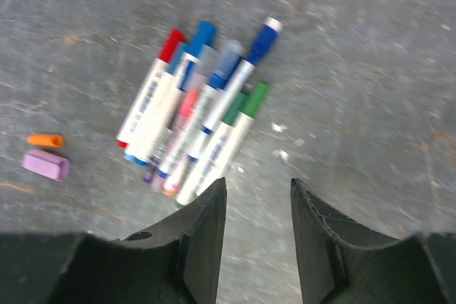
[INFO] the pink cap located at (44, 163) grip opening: 2.3 cm.
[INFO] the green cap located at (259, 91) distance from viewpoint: 23.6 cm.
